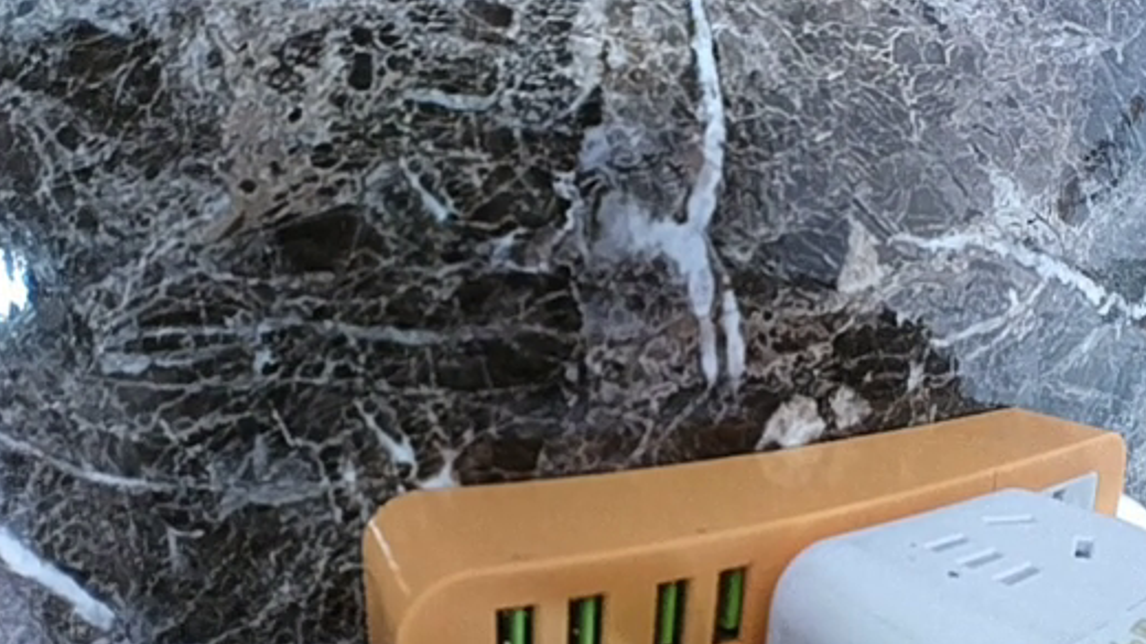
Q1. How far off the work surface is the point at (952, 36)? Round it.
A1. 0.00 m

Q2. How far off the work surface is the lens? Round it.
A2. 0.11 m

